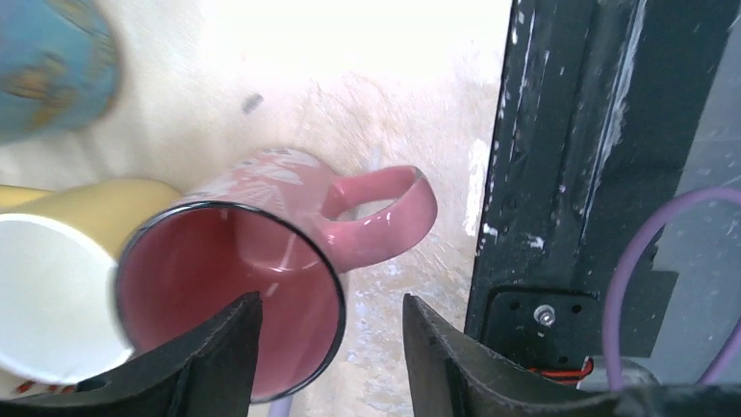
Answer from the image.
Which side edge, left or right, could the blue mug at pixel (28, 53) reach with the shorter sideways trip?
Left
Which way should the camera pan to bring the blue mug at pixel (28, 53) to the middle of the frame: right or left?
Left
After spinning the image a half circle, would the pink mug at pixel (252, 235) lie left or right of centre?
Right
